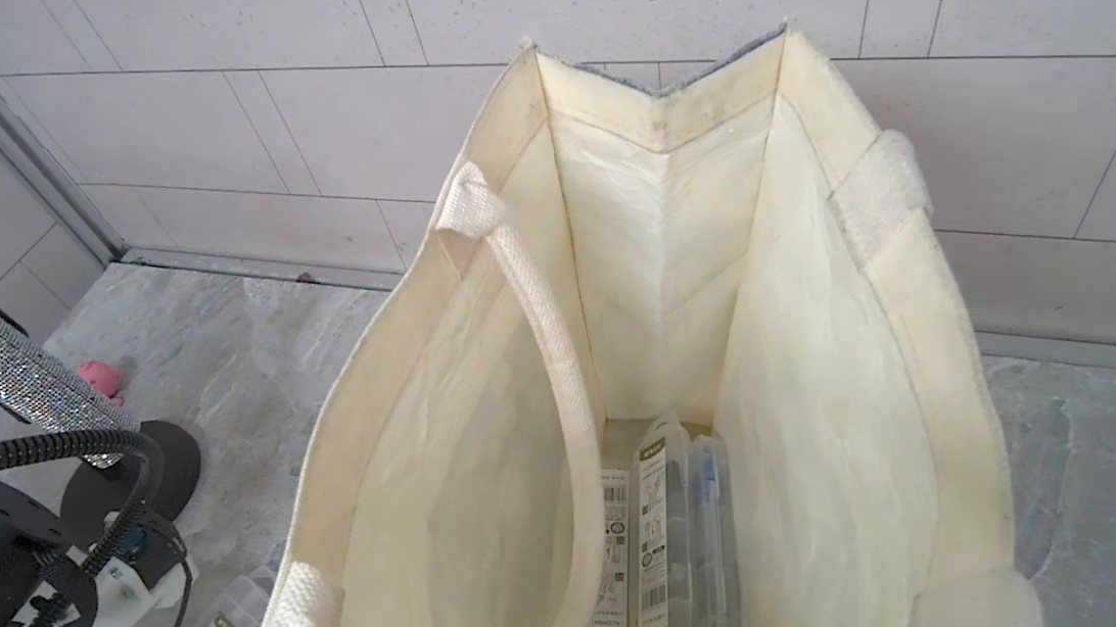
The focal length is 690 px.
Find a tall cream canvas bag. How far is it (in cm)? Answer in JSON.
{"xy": [685, 250], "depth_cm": 35.4}
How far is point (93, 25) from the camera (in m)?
0.580
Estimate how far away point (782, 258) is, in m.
0.319
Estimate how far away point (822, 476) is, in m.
0.280
